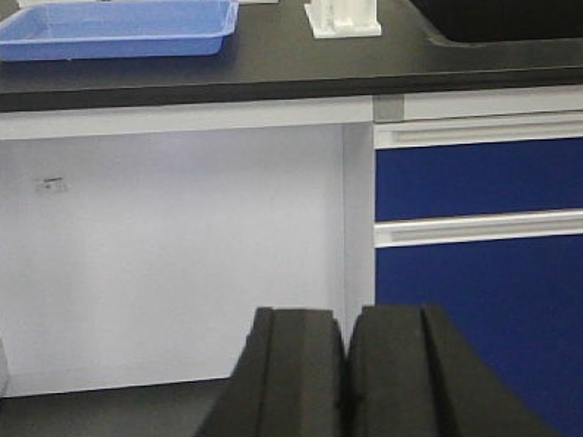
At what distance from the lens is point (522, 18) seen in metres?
1.355

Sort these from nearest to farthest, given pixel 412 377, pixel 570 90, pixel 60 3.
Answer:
pixel 412 377, pixel 570 90, pixel 60 3

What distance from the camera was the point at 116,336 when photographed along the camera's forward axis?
4.837 feet

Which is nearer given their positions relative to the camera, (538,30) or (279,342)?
(279,342)

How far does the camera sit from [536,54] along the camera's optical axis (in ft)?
3.008

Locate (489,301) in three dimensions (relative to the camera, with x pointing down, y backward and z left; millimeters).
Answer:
(118, -1034, -283)

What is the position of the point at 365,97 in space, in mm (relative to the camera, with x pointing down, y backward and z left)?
(-150, -890, -92)

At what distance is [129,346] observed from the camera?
58.47 inches

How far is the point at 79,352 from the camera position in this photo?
148.8 cm

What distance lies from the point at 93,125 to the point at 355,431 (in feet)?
2.817

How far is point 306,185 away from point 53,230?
1.524 feet

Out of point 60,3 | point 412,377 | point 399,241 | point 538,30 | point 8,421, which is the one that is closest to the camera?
point 412,377

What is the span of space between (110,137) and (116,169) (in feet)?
0.199

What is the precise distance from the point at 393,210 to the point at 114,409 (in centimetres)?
79.9

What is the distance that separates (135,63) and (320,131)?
16.95 inches

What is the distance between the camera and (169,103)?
0.877m

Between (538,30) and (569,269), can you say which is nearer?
(569,269)

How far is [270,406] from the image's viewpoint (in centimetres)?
9.1

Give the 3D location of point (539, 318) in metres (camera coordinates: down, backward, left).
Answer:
(0.146, -1.050, -0.360)

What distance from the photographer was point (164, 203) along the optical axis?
1351 mm

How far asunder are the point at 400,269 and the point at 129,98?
424 millimetres

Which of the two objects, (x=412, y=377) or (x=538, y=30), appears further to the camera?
(x=538, y=30)

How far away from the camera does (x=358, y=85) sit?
0.872m
